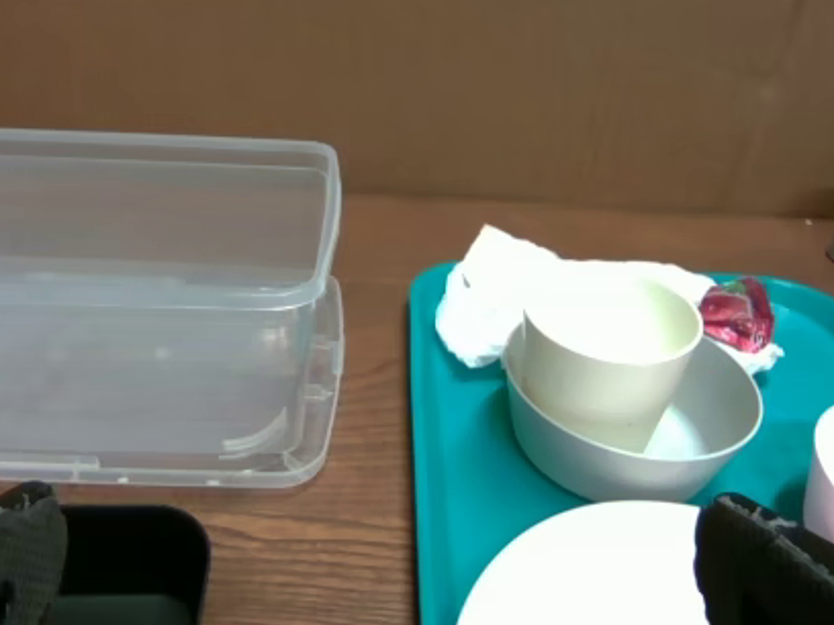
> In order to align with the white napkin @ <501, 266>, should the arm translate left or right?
right
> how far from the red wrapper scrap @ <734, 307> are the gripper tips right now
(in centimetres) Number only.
37.6
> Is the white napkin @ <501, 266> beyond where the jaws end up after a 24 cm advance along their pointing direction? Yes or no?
Yes.
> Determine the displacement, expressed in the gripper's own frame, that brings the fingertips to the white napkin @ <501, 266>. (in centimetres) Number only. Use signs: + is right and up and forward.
(7.8, -11.4, 33.8)
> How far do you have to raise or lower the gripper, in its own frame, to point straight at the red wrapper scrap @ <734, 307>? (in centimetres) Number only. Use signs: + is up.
-11.7
